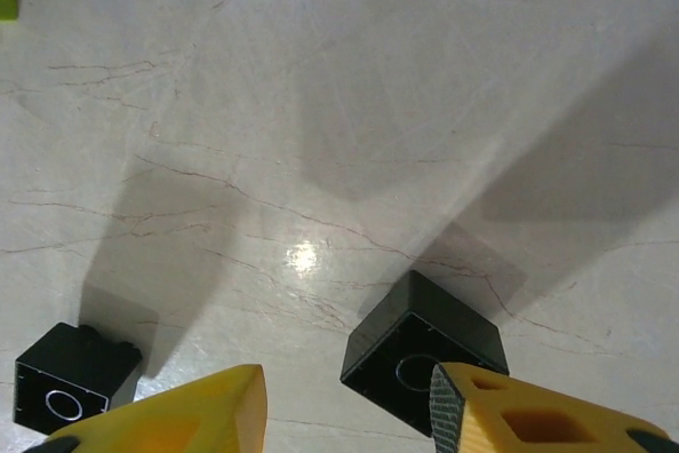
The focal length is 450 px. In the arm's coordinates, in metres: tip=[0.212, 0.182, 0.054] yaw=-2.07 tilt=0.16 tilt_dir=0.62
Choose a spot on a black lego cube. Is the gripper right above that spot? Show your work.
Black lego cube: pixel (420, 326)
Going straight down, the gripper lands at: (369, 280)
Error right in the image: about 0.014 m
Error up in the image: about 0.001 m
Image right, in the arm's axes = (cos(yaw), sin(yaw)) = (cos(-2.07), sin(-2.07)) = (-0.479, -0.878)
Image up, in the arm's axes = (-sin(yaw), cos(yaw)) = (0.878, -0.479)
Move = error right * image right + error up * image up = 0.014 * (-0.479, -0.878) + 0.001 * (0.878, -0.479) = (-0.006, -0.013) m
Target = tip + move = (0.212, 0.182) + (-0.006, -0.013) = (0.206, 0.169) m
Distance to move = sqrt((-0.006)^2 + (-0.013)^2) = 0.014 m
Lined up (within 0.02 m)? 0.014 < 0.02, so yes
